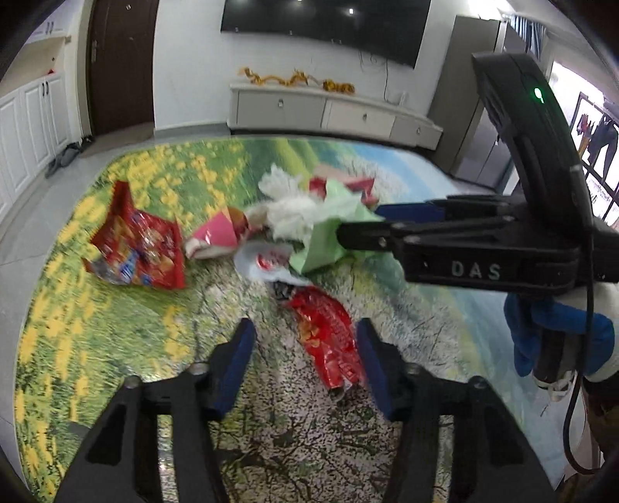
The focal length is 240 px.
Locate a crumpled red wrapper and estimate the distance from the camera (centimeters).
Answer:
(329, 341), 12.2 centimeters

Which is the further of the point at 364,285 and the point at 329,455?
the point at 364,285

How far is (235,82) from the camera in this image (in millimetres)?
1222

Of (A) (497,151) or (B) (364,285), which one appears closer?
(B) (364,285)

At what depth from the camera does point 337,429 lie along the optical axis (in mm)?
104

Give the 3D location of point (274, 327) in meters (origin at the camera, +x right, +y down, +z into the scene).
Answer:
(-0.019, 0.041, 0.141)

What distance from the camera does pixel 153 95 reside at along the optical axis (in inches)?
45.65

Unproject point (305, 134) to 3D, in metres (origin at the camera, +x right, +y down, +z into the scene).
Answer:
(-0.007, -0.985, 1.674)

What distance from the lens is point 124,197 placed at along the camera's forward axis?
11.2 cm

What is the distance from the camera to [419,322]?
0.159m

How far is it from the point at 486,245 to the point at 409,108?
2.400m

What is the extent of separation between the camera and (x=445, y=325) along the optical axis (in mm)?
159

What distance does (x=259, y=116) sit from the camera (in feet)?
4.338

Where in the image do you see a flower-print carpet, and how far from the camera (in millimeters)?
[116, 348], 107 millimeters

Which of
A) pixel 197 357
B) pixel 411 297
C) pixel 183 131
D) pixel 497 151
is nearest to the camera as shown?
pixel 197 357

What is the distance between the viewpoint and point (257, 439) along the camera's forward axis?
0.095m

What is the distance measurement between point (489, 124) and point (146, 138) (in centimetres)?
290.3

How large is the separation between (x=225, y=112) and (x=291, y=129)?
54.9 cm

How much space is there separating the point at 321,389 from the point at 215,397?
0.229 feet
